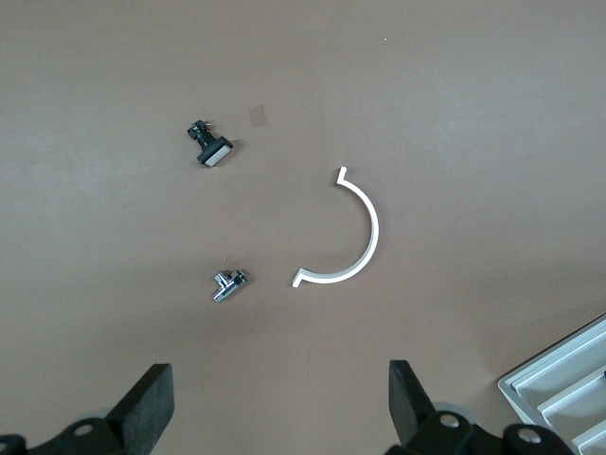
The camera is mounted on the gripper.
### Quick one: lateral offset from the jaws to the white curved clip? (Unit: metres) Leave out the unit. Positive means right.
0.007

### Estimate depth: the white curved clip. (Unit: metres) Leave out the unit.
0.554

